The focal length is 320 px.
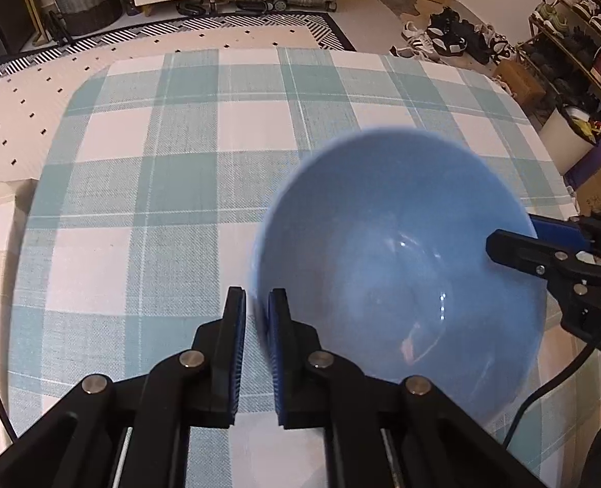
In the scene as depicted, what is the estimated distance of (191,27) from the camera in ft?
4.300

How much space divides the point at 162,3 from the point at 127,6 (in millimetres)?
229

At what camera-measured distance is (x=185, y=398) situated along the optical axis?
0.069 metres

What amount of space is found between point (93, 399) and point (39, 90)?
67.33 inches

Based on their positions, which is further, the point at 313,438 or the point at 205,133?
the point at 205,133

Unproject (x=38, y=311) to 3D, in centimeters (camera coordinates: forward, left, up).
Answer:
(22.7, 25.4, -7.5)

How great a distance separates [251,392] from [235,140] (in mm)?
269

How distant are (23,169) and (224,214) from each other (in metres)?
1.124

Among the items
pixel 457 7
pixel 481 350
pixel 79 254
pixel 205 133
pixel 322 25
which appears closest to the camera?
pixel 481 350

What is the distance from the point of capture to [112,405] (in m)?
0.062

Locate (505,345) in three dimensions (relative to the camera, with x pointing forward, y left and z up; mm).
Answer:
(177, -145, -73)

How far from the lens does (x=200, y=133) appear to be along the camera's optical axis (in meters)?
0.342

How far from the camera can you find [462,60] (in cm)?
158.6

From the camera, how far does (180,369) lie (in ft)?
0.245

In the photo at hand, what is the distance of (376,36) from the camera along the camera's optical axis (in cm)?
153.6

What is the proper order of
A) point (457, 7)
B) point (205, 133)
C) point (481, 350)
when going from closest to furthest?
point (481, 350)
point (205, 133)
point (457, 7)

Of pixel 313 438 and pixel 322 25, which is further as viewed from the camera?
pixel 322 25

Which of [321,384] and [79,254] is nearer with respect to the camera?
[321,384]

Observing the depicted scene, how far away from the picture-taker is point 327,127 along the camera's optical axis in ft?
1.232

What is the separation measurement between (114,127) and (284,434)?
1.291 feet

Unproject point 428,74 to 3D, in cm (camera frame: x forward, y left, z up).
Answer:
(47.8, -24.4, 29.8)

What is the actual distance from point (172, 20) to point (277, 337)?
190.3 centimetres

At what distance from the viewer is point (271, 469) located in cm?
21.8
